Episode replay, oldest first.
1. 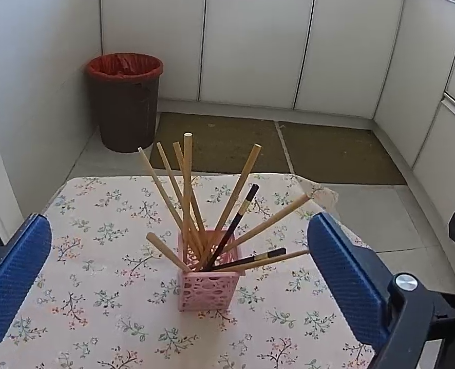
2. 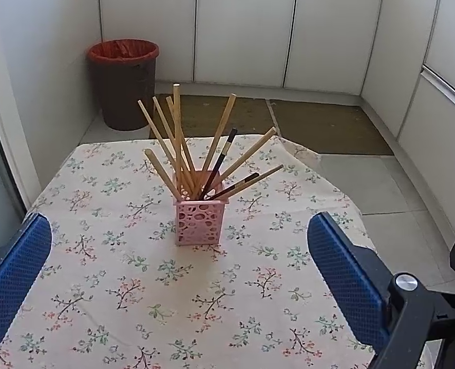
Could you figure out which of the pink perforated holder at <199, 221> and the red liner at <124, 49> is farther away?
red liner
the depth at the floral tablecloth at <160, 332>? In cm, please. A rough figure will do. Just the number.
38
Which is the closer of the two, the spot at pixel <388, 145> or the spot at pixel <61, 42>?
spot at pixel <61, 42>
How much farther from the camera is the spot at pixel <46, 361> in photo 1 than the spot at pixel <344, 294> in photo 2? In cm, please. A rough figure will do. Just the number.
22
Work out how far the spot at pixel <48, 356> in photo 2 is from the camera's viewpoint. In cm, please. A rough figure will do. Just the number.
32
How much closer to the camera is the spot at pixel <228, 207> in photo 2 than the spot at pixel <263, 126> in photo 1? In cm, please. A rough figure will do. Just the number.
75
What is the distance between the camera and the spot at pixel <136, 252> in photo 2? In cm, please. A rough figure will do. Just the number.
47
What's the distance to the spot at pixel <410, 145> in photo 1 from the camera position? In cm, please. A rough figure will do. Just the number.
105
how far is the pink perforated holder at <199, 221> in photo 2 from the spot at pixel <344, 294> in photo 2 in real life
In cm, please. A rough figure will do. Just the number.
38
